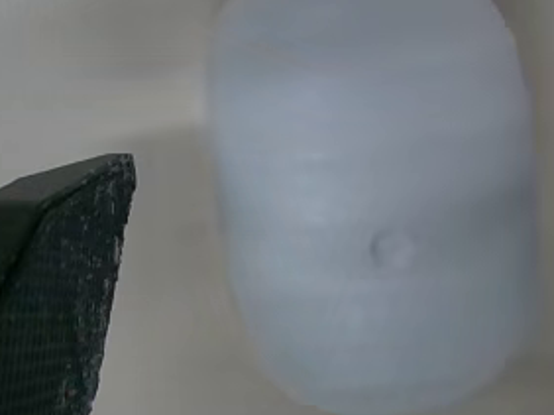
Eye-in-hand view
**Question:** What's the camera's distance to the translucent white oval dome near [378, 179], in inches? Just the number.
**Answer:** 3.4

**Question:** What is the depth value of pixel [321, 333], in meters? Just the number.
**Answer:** 0.092

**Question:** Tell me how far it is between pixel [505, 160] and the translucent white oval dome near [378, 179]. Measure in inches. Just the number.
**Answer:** 0.7

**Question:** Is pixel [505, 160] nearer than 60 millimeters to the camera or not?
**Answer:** no

